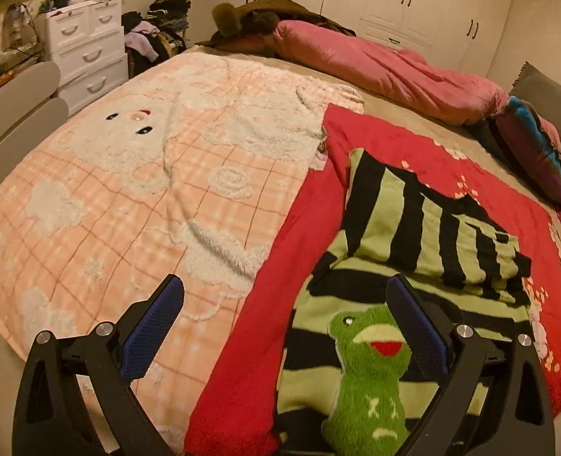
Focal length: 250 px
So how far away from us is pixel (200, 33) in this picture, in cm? Around 230.2 centimetres.
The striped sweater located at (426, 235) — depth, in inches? 12.5 inches or so.
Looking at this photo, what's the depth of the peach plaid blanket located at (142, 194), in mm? The camera is 313 millimetres from the peach plaid blanket located at (142, 194).
